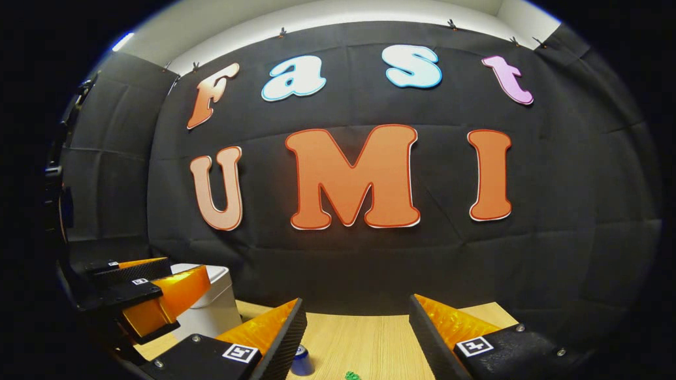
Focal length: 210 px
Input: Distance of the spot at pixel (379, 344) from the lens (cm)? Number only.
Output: 43.1
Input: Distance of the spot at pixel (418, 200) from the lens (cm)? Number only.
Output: 51.6
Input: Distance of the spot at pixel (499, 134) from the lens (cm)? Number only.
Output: 45.0
